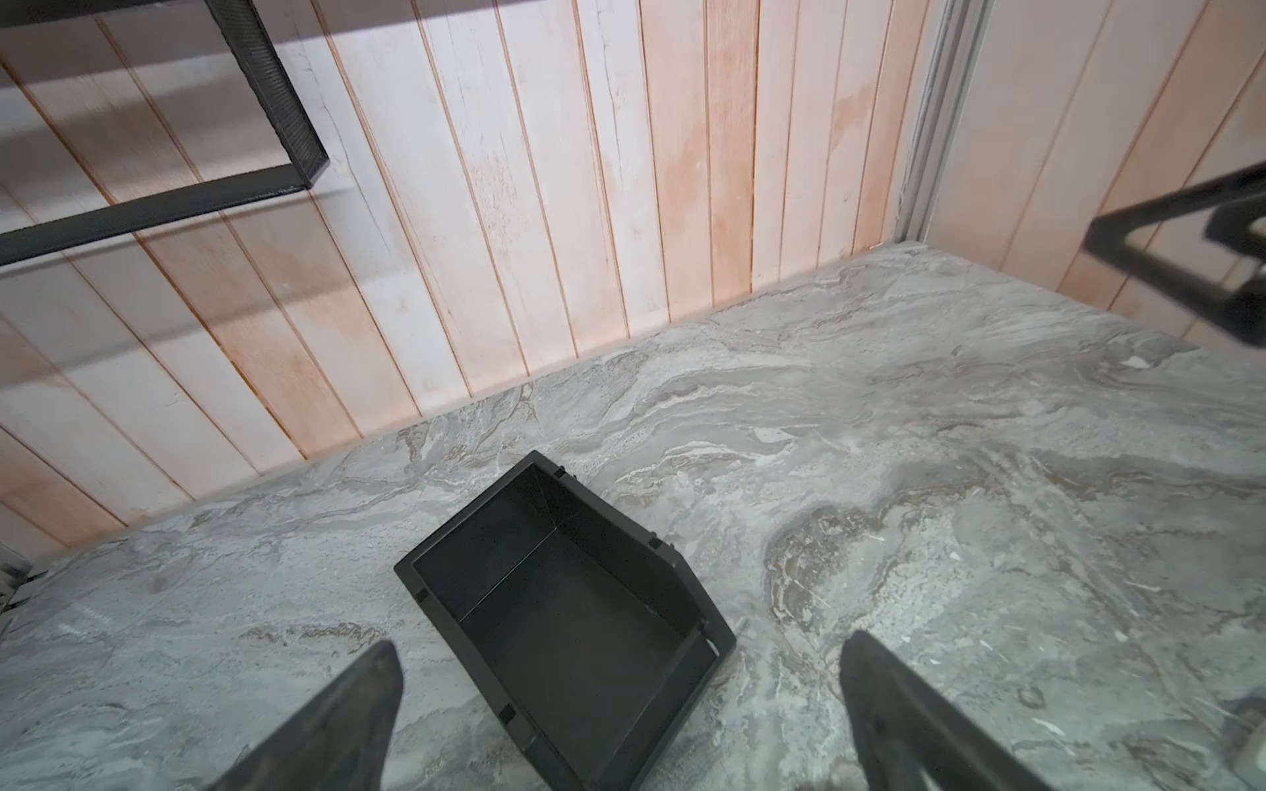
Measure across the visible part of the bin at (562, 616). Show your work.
Physical size ≈ 18.1 cm
Opposite edges: (474, 499), (671, 739)
Size in the image = √((671 - 474)² + (739 - 499)²) = 310 px
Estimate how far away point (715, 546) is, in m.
0.342
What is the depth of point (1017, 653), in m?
0.266
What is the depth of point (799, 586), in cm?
31.2
